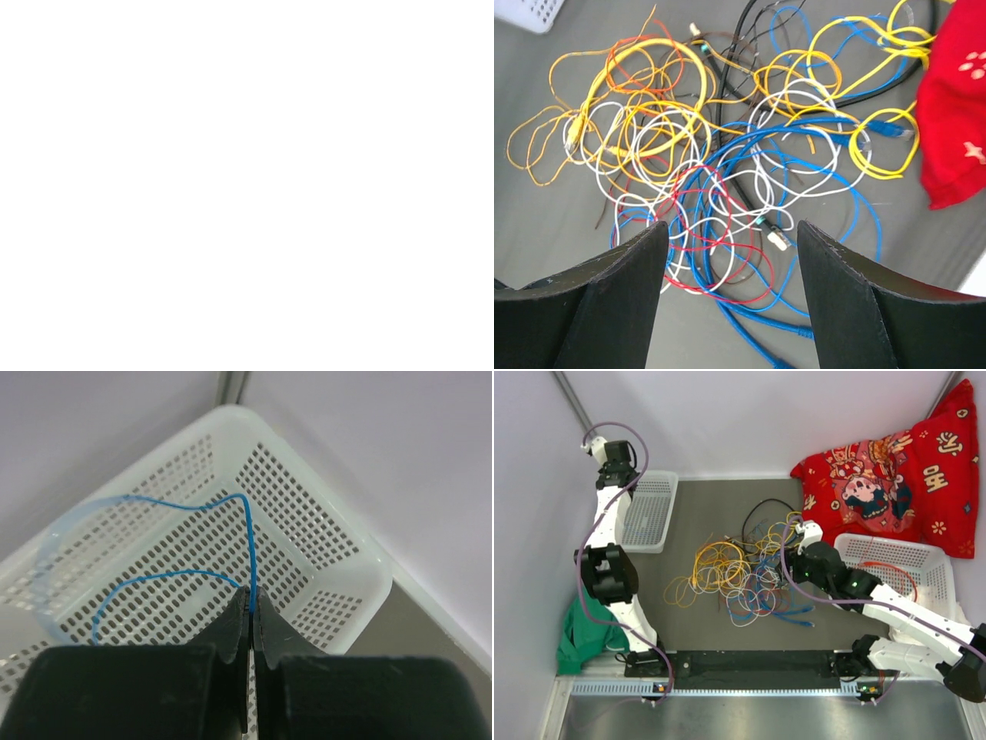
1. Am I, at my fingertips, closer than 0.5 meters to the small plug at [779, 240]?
Yep
